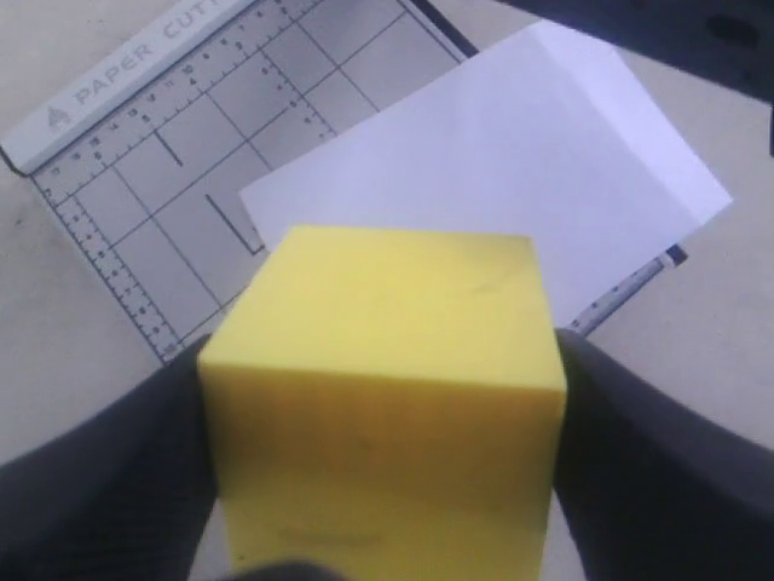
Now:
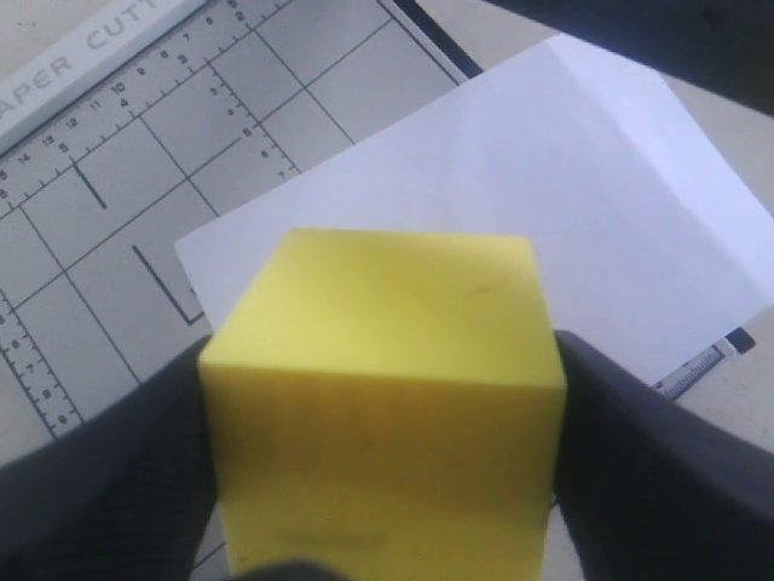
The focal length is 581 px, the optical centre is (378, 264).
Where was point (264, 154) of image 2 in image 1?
[307, 120]
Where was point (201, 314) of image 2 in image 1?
[262, 246]
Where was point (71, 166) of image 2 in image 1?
[153, 132]
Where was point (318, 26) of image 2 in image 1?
[347, 17]
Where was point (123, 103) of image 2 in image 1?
[192, 82]
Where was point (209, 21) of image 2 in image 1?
[259, 14]
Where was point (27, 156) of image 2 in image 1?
[116, 125]
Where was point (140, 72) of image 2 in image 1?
[205, 56]
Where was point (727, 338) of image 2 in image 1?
[666, 252]
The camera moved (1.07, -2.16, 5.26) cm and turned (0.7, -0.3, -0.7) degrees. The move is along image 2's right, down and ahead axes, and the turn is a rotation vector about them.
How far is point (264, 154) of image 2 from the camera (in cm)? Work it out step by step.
Match in image 1: (307, 120)
Lens distortion: small
With the camera's turn undone = (307, 120) rotated by (-0.7, 0.3, 0.7) degrees = (312, 127)
Parallax in x = 312 - 264 = 48 px
Pixels from centre = 312 - 378 = -66 px
Depth = (focal length * move right - pixels from centre * move ahead) / parallax = (581 * 1.07 - (-66) * 5.26) / 48 = (621.67 - (-347.16)) / 48 = 968.83 / 48 = 20.2 cm
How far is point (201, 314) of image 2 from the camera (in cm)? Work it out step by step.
Match in image 1: (262, 246)
Lens distortion: small
With the camera's turn undone = (262, 246) rotated by (-0.7, 0.3, 0.7) degrees = (265, 252)
Parallax in x = 265 - 201 = 64 px
Pixels from centre = 265 - 378 = -113 px
Depth = (focal length * move right - pixels from centre * move ahead) / parallax = (581 * 1.07 - (-113) * 5.26) / 64 = (621.67 - (-594.38)) / 64 = 1216.05 / 64 = 19.0 cm
